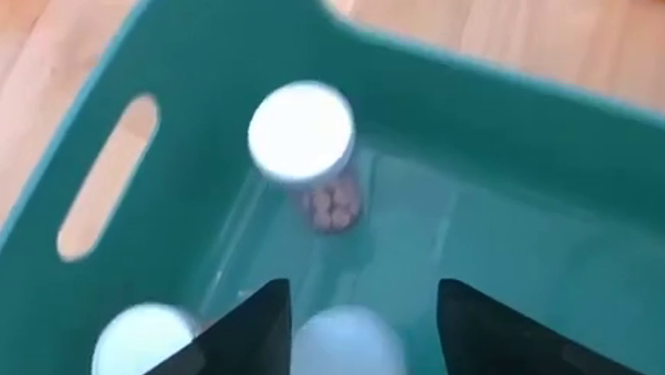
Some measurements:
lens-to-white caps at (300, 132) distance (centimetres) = 12
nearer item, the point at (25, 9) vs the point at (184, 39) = point at (184, 39)
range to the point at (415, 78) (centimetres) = 15
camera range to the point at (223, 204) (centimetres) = 18
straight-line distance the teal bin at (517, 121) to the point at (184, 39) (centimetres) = 10
